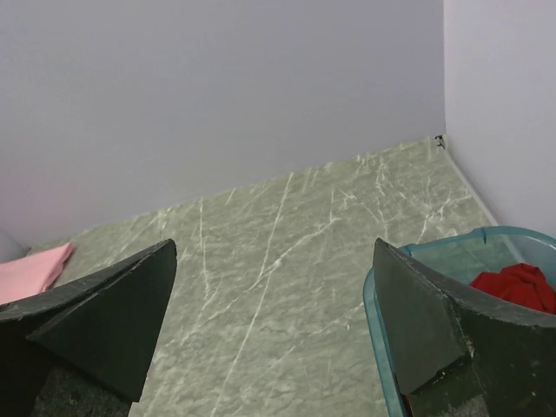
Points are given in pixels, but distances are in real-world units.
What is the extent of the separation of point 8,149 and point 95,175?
19.4 cm

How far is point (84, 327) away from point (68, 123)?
32.30 inches

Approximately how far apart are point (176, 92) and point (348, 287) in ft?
1.694

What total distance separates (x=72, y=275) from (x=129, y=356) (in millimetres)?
841

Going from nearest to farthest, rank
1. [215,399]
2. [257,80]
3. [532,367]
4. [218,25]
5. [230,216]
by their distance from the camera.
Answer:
[532,367], [215,399], [218,25], [257,80], [230,216]

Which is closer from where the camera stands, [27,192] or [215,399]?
[215,399]

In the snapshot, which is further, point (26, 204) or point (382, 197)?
point (26, 204)

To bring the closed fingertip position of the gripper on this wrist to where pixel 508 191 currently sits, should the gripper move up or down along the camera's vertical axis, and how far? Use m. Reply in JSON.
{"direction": "up", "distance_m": 0.043}

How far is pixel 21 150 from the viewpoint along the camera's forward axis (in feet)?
2.588

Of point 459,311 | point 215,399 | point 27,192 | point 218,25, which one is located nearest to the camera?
point 459,311

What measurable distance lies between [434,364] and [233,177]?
2.574 feet

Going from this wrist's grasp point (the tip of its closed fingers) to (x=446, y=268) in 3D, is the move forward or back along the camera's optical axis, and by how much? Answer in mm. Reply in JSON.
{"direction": "forward", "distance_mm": 330}

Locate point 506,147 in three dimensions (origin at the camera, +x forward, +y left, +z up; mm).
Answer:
(511, -336, 90)

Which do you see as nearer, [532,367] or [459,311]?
[532,367]

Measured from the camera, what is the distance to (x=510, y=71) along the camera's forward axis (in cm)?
45.4

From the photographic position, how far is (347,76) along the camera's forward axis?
0.689 m

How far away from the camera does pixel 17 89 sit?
696 millimetres

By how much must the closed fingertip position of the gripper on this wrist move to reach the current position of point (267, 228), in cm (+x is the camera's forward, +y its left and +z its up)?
(56.2, 3.2, -2.5)

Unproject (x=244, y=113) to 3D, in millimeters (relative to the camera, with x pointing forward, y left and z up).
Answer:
(737, 87, 202)

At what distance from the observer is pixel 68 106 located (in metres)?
0.722

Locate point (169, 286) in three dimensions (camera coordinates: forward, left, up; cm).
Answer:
(14.2, 4.8, -3.3)

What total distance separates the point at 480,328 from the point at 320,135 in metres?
0.733

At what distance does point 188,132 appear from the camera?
765 mm

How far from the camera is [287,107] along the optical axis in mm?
731

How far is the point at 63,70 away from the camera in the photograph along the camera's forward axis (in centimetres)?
67.3

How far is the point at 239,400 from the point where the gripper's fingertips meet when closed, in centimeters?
41.0

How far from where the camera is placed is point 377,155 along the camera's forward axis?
2.554 ft
